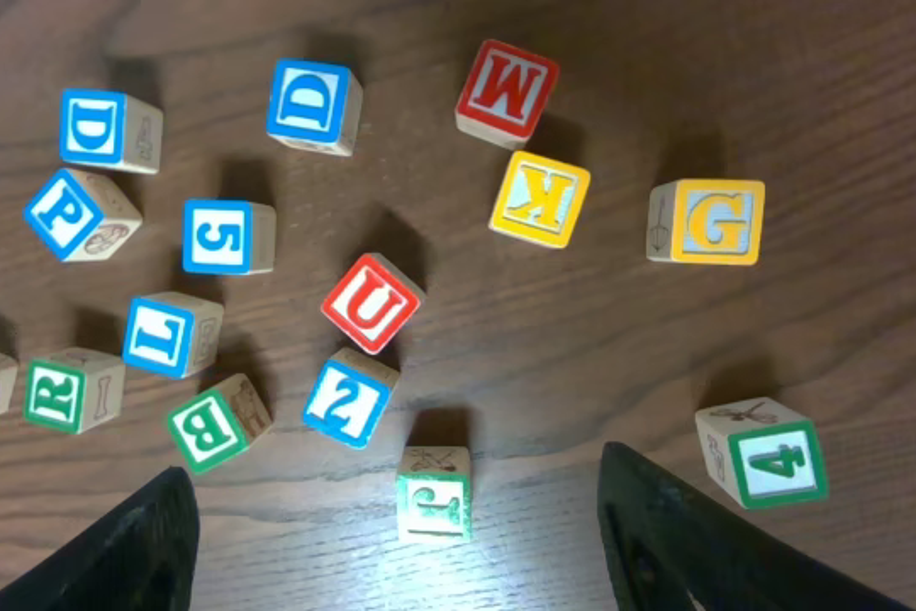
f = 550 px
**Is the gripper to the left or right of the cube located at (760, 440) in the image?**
left

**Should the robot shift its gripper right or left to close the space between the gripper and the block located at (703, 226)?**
right

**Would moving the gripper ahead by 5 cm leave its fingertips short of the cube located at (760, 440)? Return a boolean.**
True

